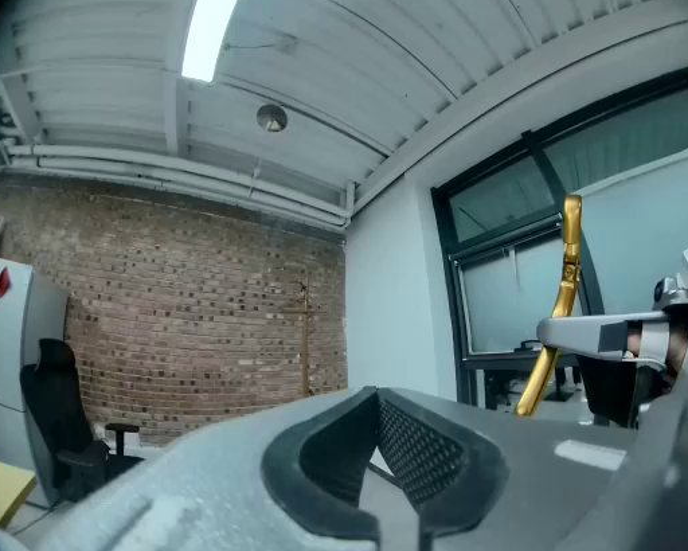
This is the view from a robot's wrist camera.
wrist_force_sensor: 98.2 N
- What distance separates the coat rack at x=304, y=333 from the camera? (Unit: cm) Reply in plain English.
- 134 cm from the camera.
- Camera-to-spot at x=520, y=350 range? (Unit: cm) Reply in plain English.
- 92 cm, roughly.
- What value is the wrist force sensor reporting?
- The wrist force sensor reads 98.2 N.
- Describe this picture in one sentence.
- A wide-angle view from just behind a dark gripper shows a room with a brick wall, a white beamed ceiling, a black office chair and a dark-framed window, with a shiny gold object held up on the right.
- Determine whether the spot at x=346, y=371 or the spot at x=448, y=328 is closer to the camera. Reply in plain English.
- The spot at x=448, y=328 is closer.
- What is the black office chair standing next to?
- A tall, pale cabinet or fridge
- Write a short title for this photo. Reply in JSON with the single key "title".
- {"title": "Robot gripper's view of a room with a brick wall"}
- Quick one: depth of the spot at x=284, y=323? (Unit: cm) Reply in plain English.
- Around 180 cm.
